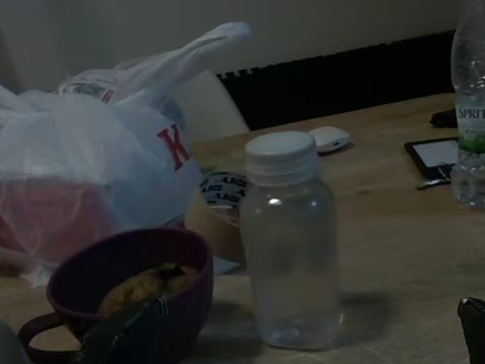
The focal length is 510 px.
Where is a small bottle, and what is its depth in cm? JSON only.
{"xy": [287, 218], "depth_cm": 27.4}
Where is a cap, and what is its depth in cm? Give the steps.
Position in the image: (280, 158)
Edges: (247, 163), (315, 154)
Size in the image = √((315 - 247)² + (163 - 154)²) = 69 px
Real size ≈ 3.7 cm
Depth = focal length · real size / size in the image = 510 · 3.7 / 69 = 27.3 cm
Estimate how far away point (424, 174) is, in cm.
52.2
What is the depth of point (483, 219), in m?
0.437
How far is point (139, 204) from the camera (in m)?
0.415
